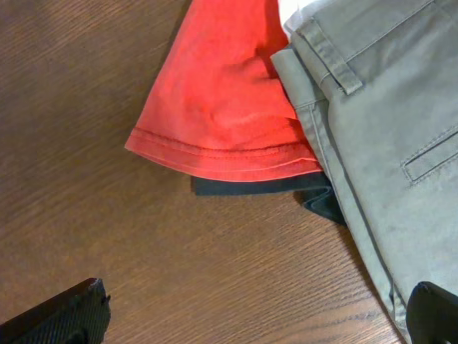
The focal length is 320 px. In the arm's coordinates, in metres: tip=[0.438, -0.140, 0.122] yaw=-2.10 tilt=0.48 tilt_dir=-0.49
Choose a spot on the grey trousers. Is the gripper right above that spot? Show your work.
Grey trousers: pixel (432, 84)
Spot straight below the gripper: (261, 238)
Gap right in the picture ≈ 0.098 m
Gap up in the picture ≈ 0.093 m
Picture right, in the arm's axes = (cos(yaw), sin(yaw)) = (cos(-2.10), sin(-2.10)) = (-0.505, -0.863)
Picture up, in the arm's axes = (-sin(yaw), cos(yaw)) = (0.863, -0.505)
Move = gap right × picture right + gap up × picture up = 0.098 × (-0.505, -0.863) + 0.093 × (0.863, -0.505) = (0.031, -0.132) m
Target = tip + move = (0.438, -0.140) + (0.031, -0.132) = (0.469, -0.272) m
Length of the move = √(0.031² + (-0.132)²) = 0.136 m
Lined up (within 0.02 m)? 0.136 ≥ 0.02, so no
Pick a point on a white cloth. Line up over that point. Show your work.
White cloth: pixel (294, 18)
Spot straight below the gripper: (261, 238)
Gap right in the picture ≈ 0.020 m
Gap up in the picture ≈ 0.139 m
Picture right, in the arm's axes = (cos(yaw), sin(yaw)) = (cos(-2.10), sin(-2.10)) = (-0.505, -0.863)
Picture up, in the arm's axes = (-sin(yaw), cos(yaw)) = (0.863, -0.505)
Move = gap right × picture right + gap up × picture up = 0.020 × (-0.505, -0.863) + 0.139 × (0.863, -0.505) = (0.110, -0.087) m
Target = tip + move = (0.438, -0.140) + (0.110, -0.087) = (0.548, -0.227) m
Length of the move = √(0.110² + (-0.087)²) = 0.140 m
Lined up before moving (within 0.02 m)? 0.140 ≥ 0.02, so no
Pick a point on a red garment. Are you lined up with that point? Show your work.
Red garment: pixel (217, 130)
Spot straight below the gripper: (261, 238)
Gap right in the picture ≈ -0.031 m
Gap up in the picture ≈ 0.072 m
Picture right, in the arm's axes = (cos(yaw), sin(yaw)) = (cos(-2.10), sin(-2.10)) = (-0.505, -0.863)
Picture up, in the arm's axes = (-sin(yaw), cos(yaw)) = (0.863, -0.505)
Move = gap right × picture right + gap up × picture up = -0.031 × (-0.505, -0.863) + 0.072 × (0.863, -0.505) = (0.078, -0.010) m
Target = tip + move = (0.438, -0.140) + (0.078, -0.010) = (0.516, -0.150) m
Length of the move = √(0.078² + (-0.010)²) = 0.079 m
Lined up (within 0.02 m)? 0.079 ≥ 0.02, so no
